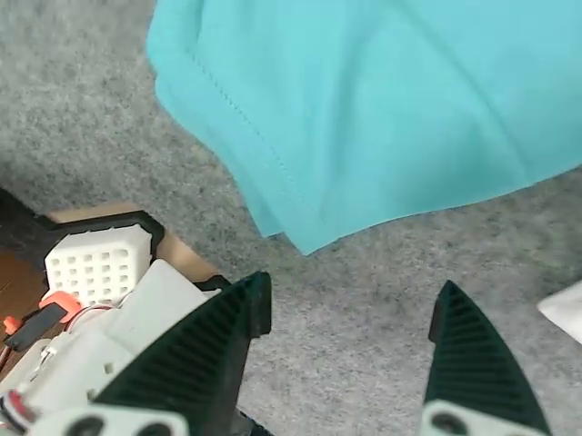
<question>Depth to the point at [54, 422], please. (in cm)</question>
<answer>It's roughly 7.1 centimetres from the lens.</answer>
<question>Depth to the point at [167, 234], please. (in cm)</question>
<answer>It's roughly 21.5 centimetres from the lens.</answer>
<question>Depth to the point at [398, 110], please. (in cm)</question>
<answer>It's roughly 15.7 centimetres from the lens.</answer>
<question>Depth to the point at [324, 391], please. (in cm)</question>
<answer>It's roughly 26.5 centimetres from the lens.</answer>
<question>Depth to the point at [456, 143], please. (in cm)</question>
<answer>It's roughly 16.1 centimetres from the lens.</answer>
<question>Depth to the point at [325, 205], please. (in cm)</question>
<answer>It's roughly 18.5 centimetres from the lens.</answer>
